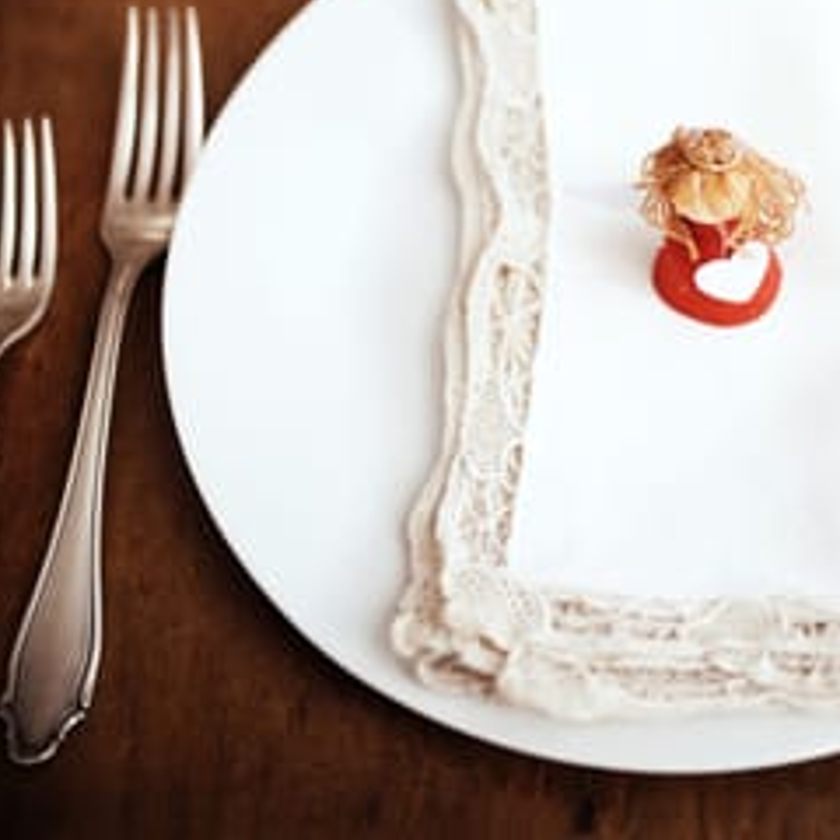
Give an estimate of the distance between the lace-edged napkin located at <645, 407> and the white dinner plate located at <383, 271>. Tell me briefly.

roughly 84 mm

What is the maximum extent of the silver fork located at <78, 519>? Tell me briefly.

Looks like 194 mm.

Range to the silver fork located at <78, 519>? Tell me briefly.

Somewhere near 574 mm.

